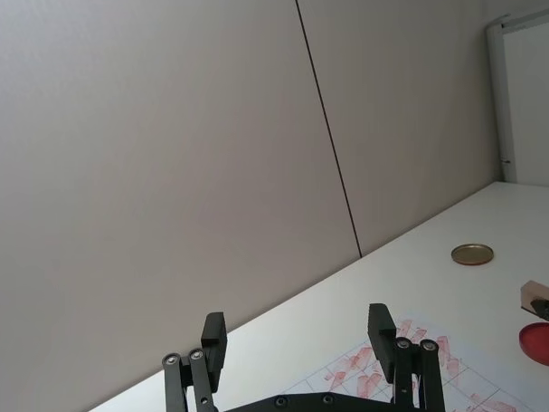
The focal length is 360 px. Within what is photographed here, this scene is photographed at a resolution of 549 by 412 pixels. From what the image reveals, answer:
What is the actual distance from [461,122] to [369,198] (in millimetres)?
303

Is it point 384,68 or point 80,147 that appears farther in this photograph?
point 384,68

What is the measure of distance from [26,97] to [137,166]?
15.3 centimetres

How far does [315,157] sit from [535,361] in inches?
16.41

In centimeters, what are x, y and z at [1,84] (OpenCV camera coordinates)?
(-32.9, -14.6, 42.6)

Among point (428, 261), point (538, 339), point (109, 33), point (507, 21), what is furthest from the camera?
point (507, 21)

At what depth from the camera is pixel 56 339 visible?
1.618 feet

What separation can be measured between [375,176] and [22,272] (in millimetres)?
597

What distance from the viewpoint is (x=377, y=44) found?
657 millimetres

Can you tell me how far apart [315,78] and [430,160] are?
1.080 ft

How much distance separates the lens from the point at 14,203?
1.474 ft

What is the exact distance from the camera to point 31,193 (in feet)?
1.494

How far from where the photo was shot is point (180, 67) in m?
0.512

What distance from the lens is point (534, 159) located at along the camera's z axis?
0.778 metres

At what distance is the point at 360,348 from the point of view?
487mm

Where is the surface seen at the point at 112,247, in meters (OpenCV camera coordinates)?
(-0.230, 0.059, 0.509)

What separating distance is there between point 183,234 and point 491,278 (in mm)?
481

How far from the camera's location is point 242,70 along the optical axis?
1.815ft

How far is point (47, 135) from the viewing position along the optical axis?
454 millimetres

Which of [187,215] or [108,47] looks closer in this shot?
[108,47]

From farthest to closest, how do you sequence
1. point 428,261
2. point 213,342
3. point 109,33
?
point 428,261
point 109,33
point 213,342

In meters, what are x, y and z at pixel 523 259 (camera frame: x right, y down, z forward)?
(0.401, 0.086, 0.567)

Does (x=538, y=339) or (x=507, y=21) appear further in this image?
(x=507, y=21)
